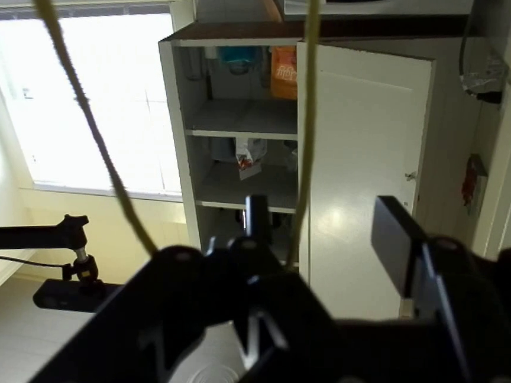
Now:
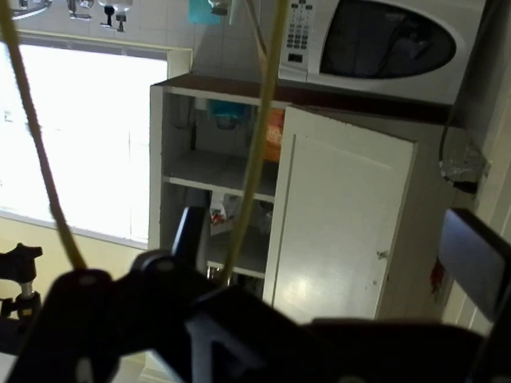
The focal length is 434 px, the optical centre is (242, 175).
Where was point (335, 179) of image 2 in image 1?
[355, 110]
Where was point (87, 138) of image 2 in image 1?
[106, 103]
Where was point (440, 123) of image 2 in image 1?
[457, 35]
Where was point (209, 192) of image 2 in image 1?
[233, 139]
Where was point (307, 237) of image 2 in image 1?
[334, 170]
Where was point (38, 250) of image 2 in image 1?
[84, 218]
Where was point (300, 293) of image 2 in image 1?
[335, 223]
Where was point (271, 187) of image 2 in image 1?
[291, 125]
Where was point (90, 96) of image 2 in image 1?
[101, 61]
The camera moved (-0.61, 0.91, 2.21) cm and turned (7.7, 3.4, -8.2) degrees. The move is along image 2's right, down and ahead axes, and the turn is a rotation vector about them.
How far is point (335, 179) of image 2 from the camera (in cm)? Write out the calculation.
In image 1: (355, 110)
Lens distortion: small
With the camera's turn undone = (355, 110) rotated by (-7.7, -3.4, 8.2) degrees = (331, 184)
Shift in y = 184 - 179 = 5 px, too small to triangulate
Depth: about 117.1 cm
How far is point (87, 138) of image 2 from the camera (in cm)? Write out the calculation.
In image 1: (106, 103)
Lens distortion: small
With the camera's turn undone = (106, 103) rotated by (-7.7, -3.4, 8.2) degrees = (87, 140)
Shift in y = 140 - 138 = 2 px, too small to triangulate
Depth: about 194.6 cm
